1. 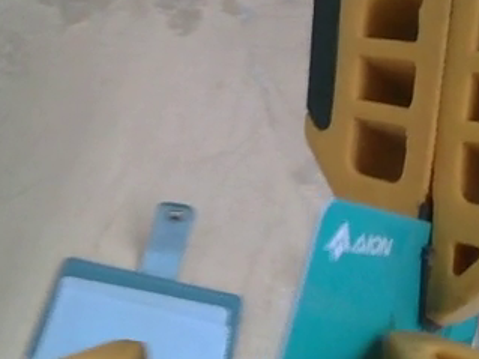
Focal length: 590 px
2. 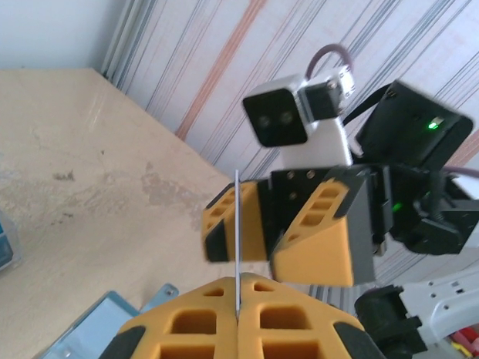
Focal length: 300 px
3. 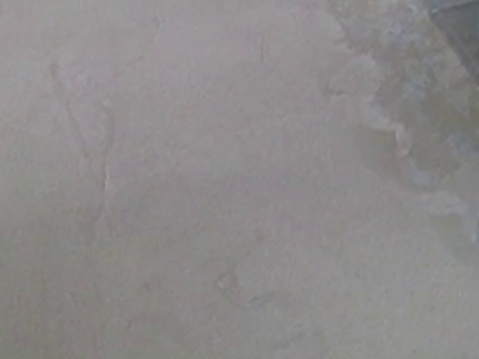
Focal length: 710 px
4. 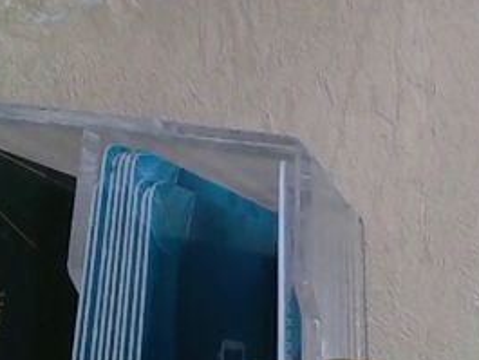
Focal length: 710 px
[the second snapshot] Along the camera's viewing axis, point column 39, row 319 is two hundred ninety-three millimetres out.
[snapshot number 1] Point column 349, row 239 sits seventy-nine millimetres from the camera.
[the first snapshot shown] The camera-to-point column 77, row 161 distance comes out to three hundred eighty millimetres.
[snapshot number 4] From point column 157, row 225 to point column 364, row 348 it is sixty-five millimetres.
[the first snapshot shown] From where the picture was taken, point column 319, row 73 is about one hundred seven millimetres away.
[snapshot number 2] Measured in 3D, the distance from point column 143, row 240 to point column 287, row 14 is five hundred thirty-eight millimetres.
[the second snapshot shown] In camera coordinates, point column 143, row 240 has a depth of four hundred thirty-nine millimetres.
